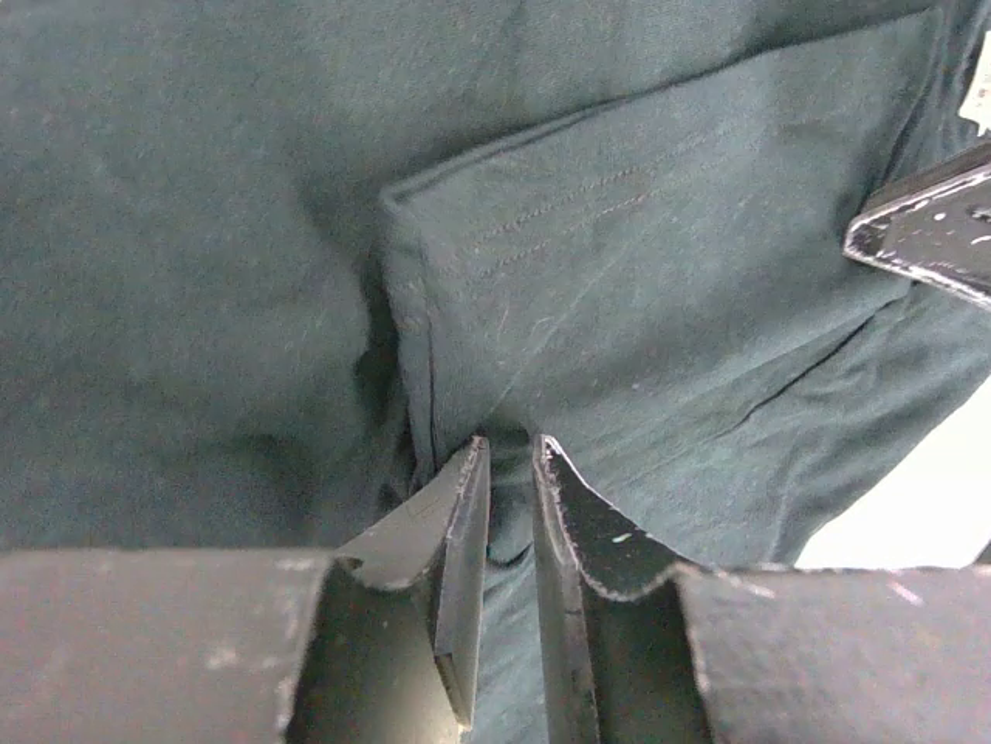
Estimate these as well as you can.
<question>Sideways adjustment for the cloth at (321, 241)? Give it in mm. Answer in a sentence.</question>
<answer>Laterally, the cloth at (321, 241) lies away from the gripper tips by 35 mm left.</answer>
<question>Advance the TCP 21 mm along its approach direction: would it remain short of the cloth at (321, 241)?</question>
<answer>No</answer>
